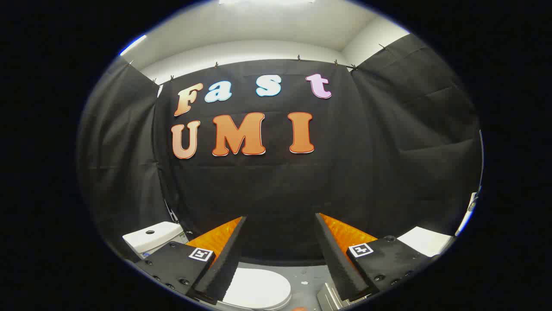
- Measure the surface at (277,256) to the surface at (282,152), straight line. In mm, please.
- Approx. 1023mm.
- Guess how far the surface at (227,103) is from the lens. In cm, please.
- Approx. 99.6cm.
